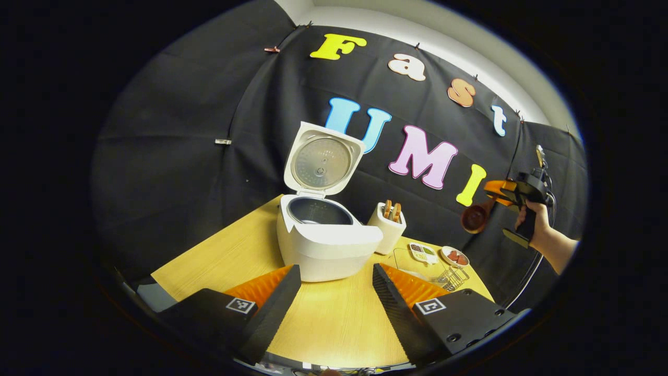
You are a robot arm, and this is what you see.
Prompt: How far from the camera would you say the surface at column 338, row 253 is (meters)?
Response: 0.313 m.

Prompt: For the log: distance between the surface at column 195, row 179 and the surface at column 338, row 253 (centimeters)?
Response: 77.8 cm.

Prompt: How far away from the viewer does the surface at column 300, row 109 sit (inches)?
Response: 29.2 in.

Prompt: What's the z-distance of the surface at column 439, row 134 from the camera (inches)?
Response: 28.2 in.

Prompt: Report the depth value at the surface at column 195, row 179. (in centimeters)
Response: 60.0 cm.

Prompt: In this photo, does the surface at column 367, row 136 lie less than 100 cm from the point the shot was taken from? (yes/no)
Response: Yes.

